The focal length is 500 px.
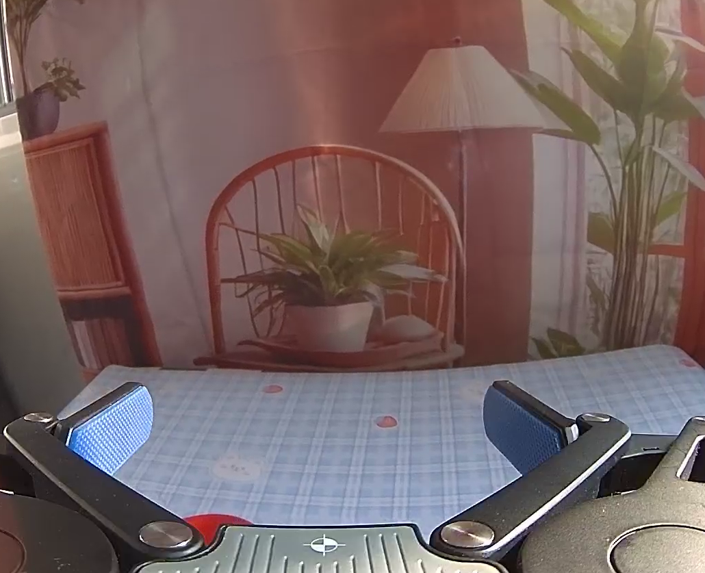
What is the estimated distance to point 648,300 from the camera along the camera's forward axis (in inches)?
30.60

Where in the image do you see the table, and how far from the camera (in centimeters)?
[342,424], 63.2 centimeters

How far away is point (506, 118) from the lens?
69.3cm

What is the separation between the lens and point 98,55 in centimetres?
69.1

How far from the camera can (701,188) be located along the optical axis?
2.300 ft

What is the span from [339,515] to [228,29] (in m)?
0.662

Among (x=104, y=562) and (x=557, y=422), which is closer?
(x=104, y=562)

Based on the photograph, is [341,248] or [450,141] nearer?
[450,141]

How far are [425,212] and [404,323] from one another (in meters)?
0.189

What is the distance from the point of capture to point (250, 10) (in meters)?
0.660

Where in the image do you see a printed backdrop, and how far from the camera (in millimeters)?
[342,60], 679 millimeters

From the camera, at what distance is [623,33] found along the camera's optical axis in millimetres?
625

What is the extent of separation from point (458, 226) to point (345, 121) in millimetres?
232

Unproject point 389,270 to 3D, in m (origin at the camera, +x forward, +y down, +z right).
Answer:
(0.800, -0.025, 0.058)

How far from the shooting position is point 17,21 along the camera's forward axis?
0.669m

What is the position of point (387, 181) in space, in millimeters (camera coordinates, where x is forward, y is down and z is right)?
(744, -155, 53)

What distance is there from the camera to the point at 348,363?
0.860 metres

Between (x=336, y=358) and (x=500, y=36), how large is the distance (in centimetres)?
57.2

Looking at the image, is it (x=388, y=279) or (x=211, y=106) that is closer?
(x=211, y=106)
